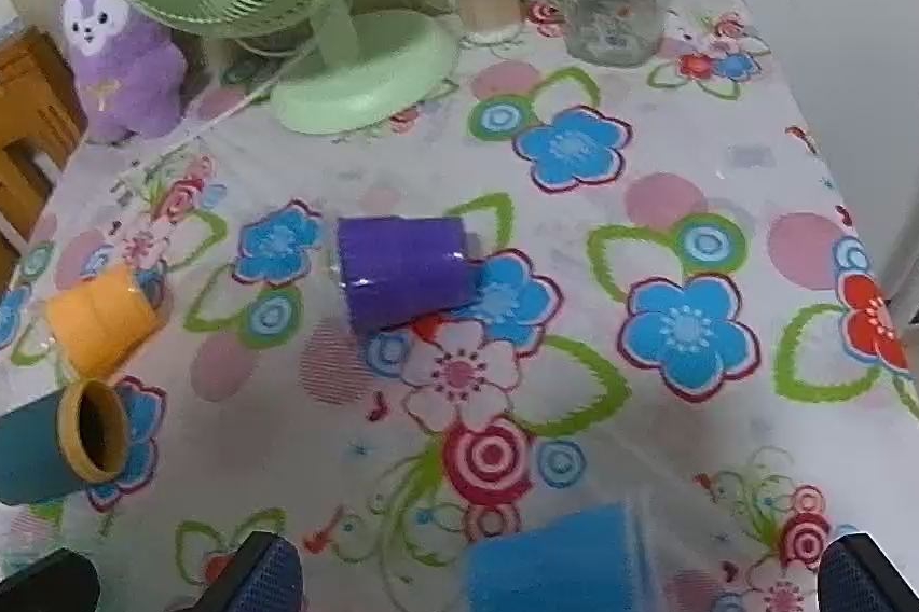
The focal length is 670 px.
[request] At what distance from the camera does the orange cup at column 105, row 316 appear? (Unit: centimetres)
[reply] 36.9 centimetres
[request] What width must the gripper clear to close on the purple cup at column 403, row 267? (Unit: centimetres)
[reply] 7.1 centimetres
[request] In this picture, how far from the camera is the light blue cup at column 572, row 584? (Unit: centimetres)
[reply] 24.8 centimetres
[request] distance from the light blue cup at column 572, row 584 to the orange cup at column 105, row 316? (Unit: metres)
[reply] 0.351 metres
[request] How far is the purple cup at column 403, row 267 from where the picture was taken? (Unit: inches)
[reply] 13.8 inches
